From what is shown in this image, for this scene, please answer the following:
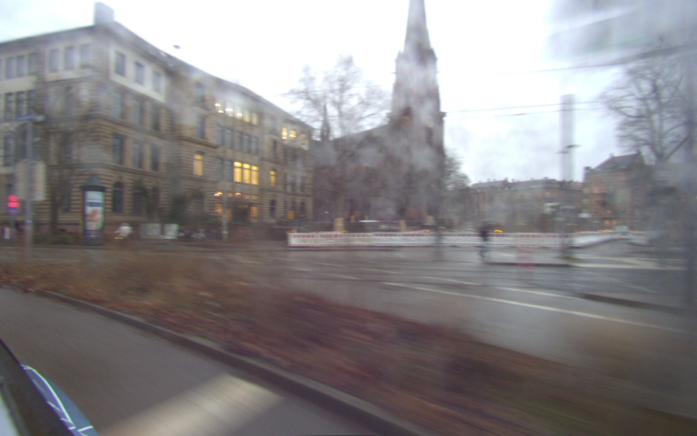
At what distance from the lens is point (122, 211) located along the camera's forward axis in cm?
3665

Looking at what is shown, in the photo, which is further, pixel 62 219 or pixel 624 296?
pixel 62 219

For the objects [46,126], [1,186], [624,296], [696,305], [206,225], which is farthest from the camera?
[1,186]

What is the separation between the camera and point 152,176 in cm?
3965

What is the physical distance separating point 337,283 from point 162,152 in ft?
89.8

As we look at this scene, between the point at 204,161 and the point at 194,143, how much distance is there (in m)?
2.71

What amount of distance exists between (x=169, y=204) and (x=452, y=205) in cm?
5950

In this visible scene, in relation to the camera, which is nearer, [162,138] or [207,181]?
[207,181]

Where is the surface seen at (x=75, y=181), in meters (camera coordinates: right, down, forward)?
(-25.33, -3.23, 34.32)

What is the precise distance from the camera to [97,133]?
111ft

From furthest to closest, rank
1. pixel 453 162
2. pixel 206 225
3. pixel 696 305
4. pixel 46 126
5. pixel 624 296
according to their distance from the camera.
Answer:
pixel 453 162, pixel 206 225, pixel 46 126, pixel 624 296, pixel 696 305

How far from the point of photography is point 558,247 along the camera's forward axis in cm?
2675

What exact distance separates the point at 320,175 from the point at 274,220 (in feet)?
63.5

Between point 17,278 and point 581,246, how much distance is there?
3064cm

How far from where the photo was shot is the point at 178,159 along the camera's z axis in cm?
4221

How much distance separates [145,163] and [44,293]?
35939 millimetres

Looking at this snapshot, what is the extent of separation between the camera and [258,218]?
5499 centimetres

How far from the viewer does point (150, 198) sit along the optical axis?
36.8 metres

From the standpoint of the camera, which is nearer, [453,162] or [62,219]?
[62,219]

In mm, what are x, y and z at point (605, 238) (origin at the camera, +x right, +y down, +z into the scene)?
(28486, 2287, 39356)

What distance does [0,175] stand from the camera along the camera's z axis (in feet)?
122

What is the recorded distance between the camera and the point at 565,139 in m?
16.4

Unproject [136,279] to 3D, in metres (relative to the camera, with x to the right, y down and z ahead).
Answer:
(-4.86, 1.43, 8.53)
